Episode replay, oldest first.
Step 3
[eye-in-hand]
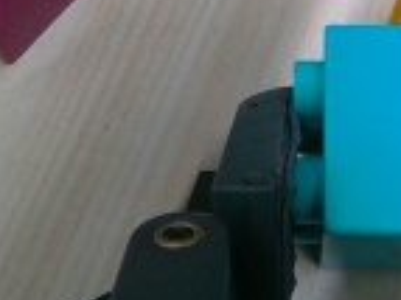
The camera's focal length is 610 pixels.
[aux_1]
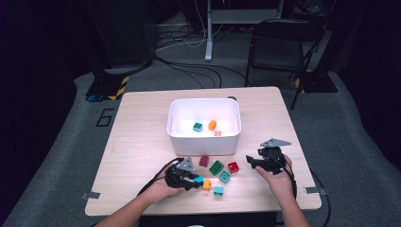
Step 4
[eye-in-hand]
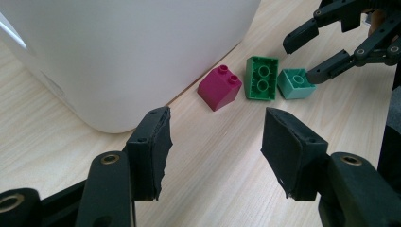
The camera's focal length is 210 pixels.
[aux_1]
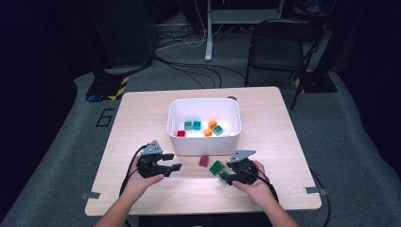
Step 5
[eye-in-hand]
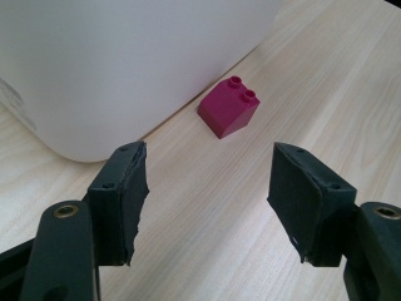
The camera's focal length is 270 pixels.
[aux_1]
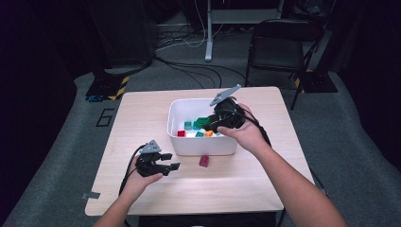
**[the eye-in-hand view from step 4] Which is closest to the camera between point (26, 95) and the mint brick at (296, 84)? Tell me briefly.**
Looks like point (26, 95).

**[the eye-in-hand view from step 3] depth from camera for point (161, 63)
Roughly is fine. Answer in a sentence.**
It's about 12 cm away.

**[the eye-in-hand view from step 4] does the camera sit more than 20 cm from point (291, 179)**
no

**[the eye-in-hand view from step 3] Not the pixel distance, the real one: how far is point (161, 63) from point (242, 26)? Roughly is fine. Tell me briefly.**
Just about 2 cm.

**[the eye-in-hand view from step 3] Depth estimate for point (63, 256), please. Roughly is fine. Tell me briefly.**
11 cm.

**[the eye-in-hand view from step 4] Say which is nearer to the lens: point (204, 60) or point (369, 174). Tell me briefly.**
Point (369, 174), by the look of it.

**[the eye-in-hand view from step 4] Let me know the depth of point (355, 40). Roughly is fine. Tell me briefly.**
About 35 cm from the camera.

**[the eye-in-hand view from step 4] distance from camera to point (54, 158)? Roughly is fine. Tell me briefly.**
Somewhere near 17 cm.

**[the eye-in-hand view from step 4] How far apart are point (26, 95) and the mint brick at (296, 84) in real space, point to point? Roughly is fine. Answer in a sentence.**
I'd say 29 cm.

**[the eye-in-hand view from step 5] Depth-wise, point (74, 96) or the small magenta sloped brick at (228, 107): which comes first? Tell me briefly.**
Going with point (74, 96).

